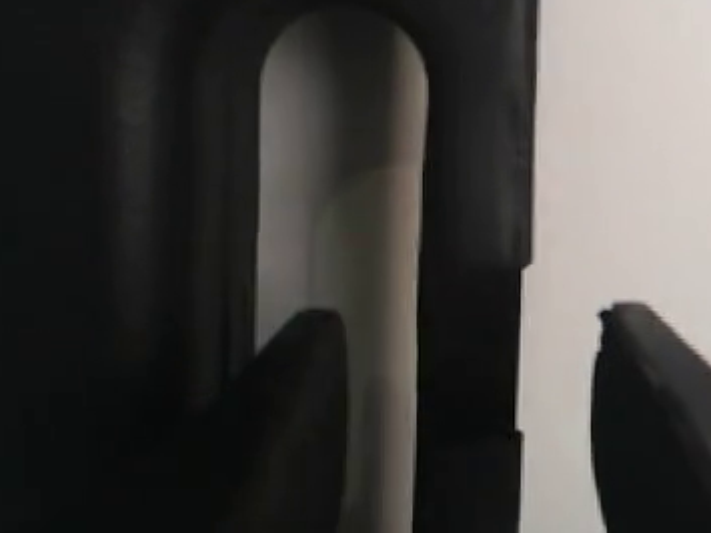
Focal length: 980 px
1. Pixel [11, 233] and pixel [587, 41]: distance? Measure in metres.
Roughly 0.090 m.
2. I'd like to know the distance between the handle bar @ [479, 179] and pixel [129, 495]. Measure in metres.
It's about 0.046 m.
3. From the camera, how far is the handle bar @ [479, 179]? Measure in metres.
Estimated at 0.103 m.
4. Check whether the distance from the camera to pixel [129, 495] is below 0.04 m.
no
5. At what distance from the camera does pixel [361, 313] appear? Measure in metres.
It's about 0.160 m away.
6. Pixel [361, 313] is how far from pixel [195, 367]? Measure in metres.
Close to 0.054 m.
